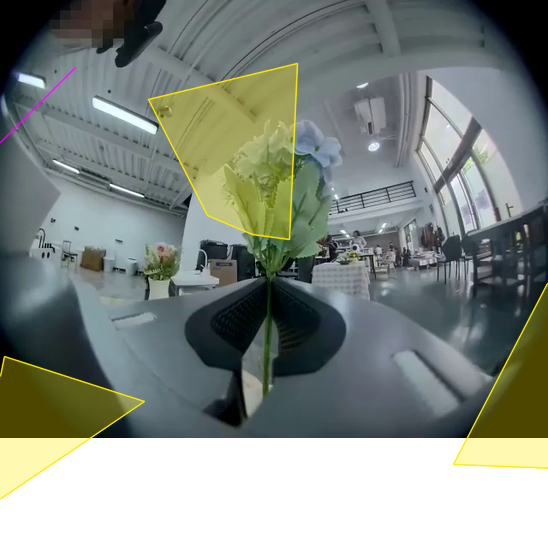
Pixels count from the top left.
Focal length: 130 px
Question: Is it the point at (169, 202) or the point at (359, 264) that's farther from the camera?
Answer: the point at (169, 202)

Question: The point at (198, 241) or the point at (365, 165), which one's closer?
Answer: the point at (198, 241)

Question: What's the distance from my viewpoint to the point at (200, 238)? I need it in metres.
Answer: 2.35 metres

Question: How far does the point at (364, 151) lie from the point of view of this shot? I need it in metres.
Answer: 5.13 metres

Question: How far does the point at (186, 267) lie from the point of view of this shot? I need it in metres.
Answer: 1.97 metres

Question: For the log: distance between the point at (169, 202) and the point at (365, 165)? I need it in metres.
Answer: 8.48 metres

